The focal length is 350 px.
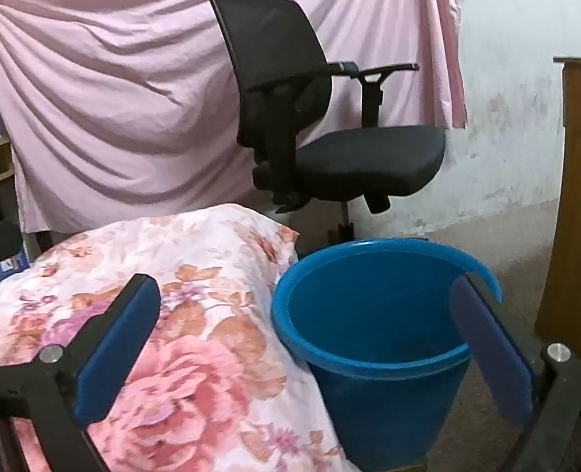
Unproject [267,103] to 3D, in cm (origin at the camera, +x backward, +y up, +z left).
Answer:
(-65.7, 26.0, 4.7)

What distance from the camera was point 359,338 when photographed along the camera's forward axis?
533 millimetres

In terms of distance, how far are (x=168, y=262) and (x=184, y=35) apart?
3.103ft

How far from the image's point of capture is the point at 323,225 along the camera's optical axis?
1363 mm

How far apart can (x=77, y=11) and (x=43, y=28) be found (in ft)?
0.553

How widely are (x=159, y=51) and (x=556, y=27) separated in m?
1.721

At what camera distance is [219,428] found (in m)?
0.203

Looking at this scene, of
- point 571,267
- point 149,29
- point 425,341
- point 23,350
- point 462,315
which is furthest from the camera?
point 149,29

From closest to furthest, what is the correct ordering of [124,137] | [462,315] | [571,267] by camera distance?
[462,315], [571,267], [124,137]

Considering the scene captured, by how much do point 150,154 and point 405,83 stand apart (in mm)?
955

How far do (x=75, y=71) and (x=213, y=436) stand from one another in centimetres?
131.0

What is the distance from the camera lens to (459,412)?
24.69 inches

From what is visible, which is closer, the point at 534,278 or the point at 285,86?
the point at 285,86

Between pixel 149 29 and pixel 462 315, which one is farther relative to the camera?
pixel 149 29

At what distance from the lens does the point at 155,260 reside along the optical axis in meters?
0.427

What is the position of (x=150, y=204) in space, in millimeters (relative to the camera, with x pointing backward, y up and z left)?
(-1219, 103, 515)

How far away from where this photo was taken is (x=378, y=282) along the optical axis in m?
0.508

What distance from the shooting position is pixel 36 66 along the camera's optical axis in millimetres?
963

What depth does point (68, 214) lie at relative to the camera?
1.182 m

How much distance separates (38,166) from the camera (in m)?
1.094

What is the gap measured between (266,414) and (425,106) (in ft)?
3.955

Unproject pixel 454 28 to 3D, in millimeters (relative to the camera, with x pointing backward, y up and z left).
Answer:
(-933, 679, -556)

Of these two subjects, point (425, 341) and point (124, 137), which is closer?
point (425, 341)
